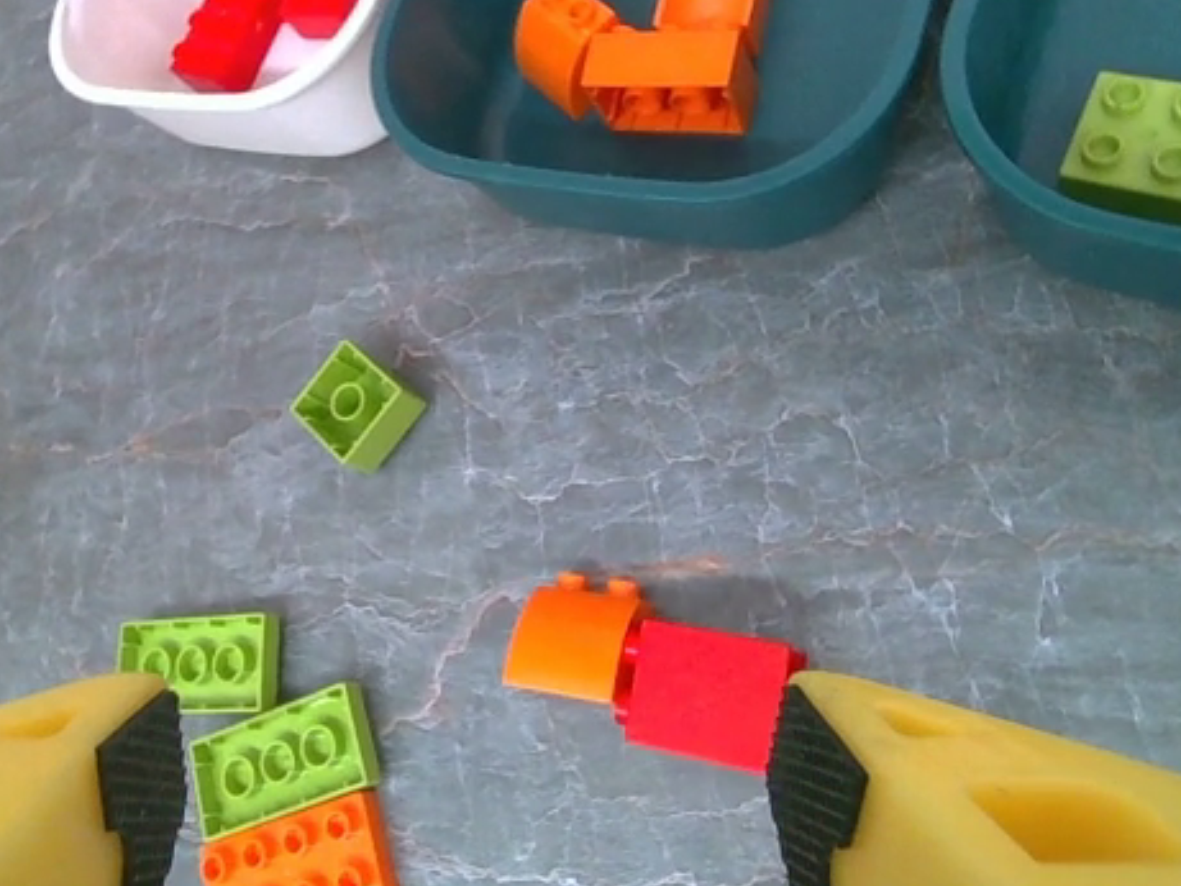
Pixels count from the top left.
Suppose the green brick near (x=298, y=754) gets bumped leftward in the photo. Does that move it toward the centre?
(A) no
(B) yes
(A) no
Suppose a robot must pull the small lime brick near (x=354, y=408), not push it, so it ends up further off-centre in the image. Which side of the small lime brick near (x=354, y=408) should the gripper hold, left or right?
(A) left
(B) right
(A) left
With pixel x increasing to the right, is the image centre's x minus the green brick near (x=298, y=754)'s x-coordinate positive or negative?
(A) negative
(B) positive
(B) positive
